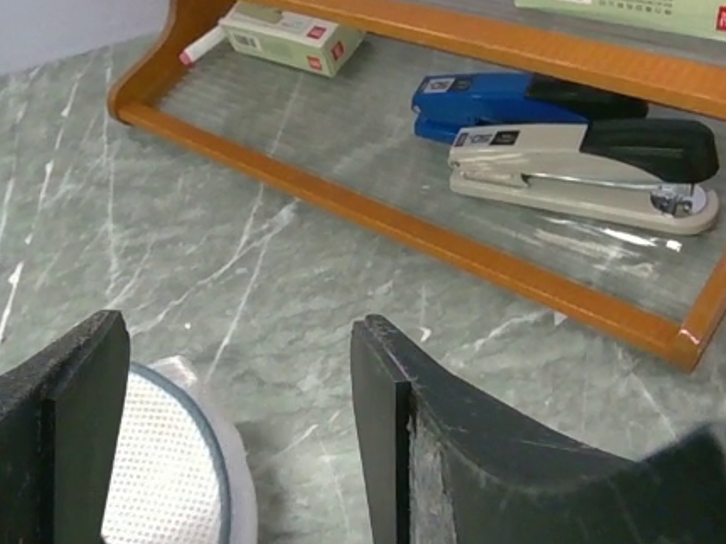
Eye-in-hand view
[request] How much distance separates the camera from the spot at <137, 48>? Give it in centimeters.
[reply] 71.0
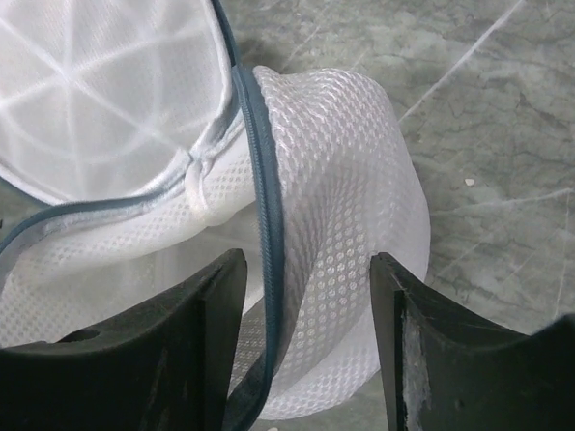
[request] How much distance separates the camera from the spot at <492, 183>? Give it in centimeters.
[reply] 20.2
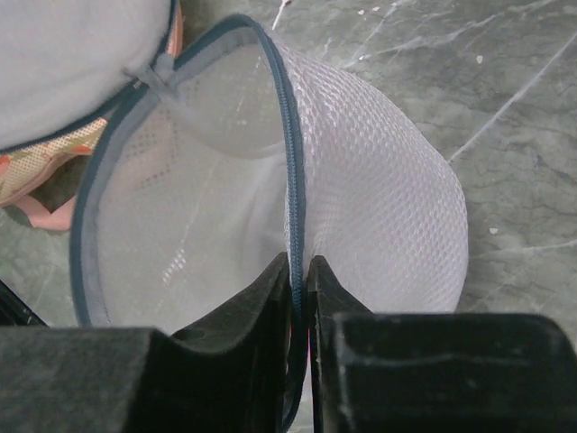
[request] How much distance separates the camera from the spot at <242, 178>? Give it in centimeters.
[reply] 24.0
